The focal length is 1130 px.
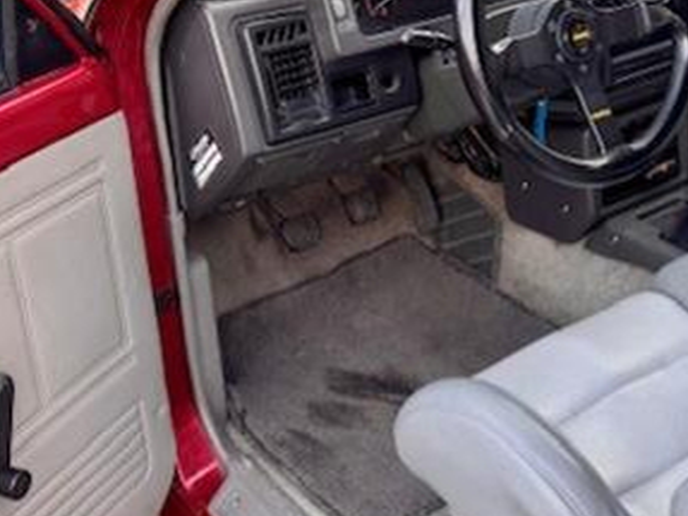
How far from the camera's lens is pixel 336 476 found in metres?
2.09

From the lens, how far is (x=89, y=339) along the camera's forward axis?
1499 millimetres

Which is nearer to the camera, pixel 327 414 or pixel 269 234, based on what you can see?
pixel 327 414

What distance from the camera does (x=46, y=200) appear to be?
1356mm

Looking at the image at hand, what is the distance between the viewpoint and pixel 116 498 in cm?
162

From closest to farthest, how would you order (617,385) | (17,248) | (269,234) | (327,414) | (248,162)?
1. (17,248)
2. (617,385)
3. (248,162)
4. (327,414)
5. (269,234)

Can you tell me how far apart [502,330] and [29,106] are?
4.84 ft

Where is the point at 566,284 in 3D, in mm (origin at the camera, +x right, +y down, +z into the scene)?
(520, 62, 2610)

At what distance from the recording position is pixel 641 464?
4.99 feet

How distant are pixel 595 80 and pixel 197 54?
651mm

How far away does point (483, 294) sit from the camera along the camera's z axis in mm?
2681

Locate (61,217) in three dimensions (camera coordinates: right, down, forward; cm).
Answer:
(-33, -5, 139)

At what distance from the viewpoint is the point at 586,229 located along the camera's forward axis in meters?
2.52

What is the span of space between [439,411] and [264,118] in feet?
2.15

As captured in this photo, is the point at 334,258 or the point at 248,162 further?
the point at 334,258

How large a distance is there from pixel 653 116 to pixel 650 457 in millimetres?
806

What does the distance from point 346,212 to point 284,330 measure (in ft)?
1.24

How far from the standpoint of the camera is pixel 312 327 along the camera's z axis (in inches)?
101

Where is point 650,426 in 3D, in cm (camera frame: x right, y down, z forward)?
(43, 24, 156)

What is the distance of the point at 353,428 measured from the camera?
2255 millimetres

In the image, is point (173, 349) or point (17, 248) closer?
point (17, 248)

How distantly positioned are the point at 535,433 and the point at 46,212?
25.0 inches

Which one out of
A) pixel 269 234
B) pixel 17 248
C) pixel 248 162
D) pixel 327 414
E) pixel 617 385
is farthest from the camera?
pixel 269 234
